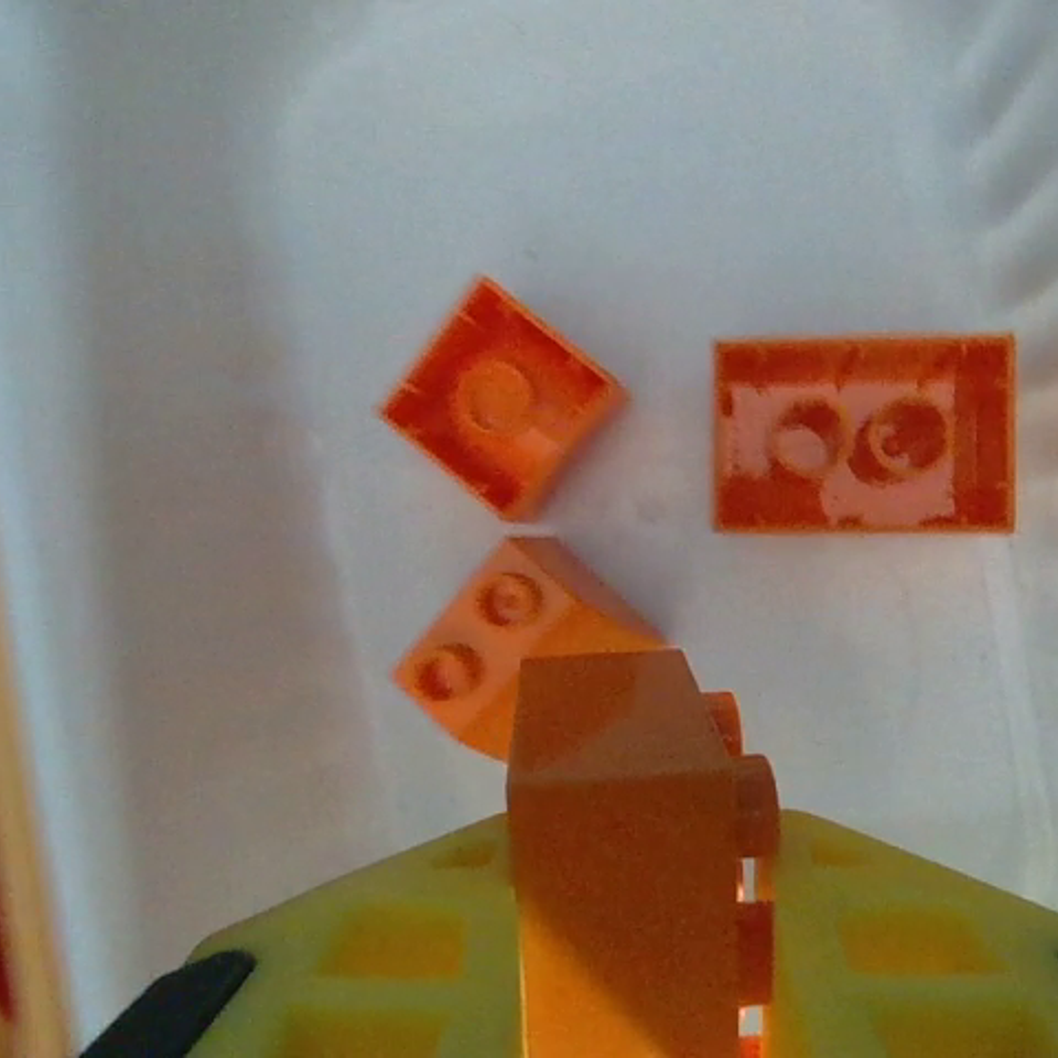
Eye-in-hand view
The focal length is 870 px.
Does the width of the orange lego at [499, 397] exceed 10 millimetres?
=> Yes.
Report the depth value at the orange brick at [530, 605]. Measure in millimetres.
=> ~140 millimetres.
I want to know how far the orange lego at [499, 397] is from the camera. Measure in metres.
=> ~0.155 metres.
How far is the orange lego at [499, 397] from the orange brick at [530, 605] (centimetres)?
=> ~4.0 centimetres.
